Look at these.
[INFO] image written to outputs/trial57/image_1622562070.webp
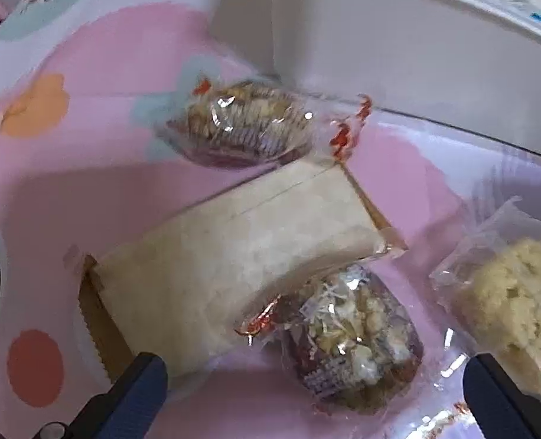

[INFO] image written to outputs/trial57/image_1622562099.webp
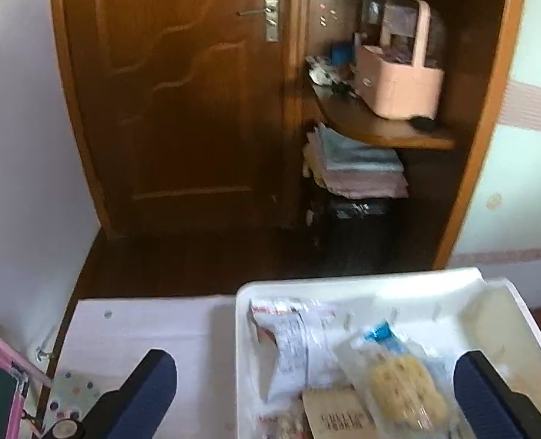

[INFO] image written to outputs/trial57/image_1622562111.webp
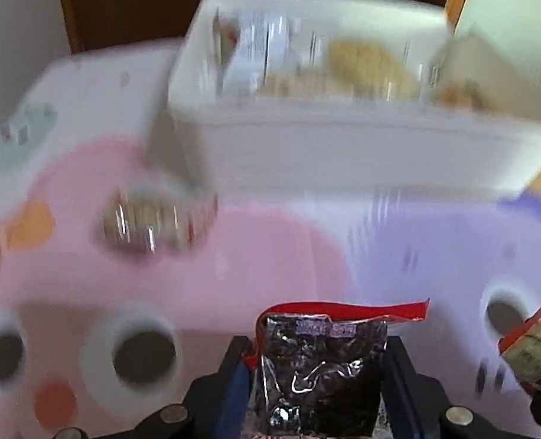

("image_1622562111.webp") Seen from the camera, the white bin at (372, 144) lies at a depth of 231 millimeters.
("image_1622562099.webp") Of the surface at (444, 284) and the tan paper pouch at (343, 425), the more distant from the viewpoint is the surface at (444, 284).
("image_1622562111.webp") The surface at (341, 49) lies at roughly 308 millimeters from the camera.
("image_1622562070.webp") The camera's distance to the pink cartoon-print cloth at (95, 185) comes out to 159 millimeters.
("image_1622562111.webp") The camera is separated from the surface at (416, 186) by 270 millimeters.
